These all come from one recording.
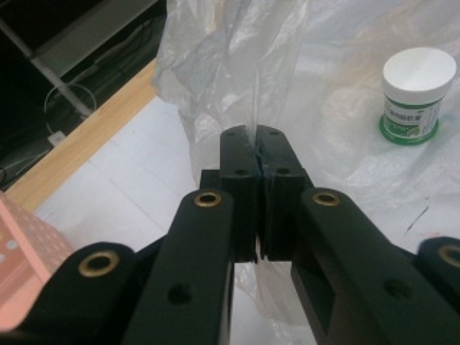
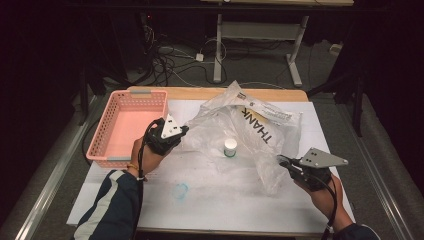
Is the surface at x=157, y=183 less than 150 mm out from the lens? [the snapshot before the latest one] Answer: No
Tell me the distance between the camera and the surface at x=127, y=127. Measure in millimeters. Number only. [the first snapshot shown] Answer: 346
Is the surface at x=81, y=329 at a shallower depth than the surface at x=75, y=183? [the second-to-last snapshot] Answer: Yes
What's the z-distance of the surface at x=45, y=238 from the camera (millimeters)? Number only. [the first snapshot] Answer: 228
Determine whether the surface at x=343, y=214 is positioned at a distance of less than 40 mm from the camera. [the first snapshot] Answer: No
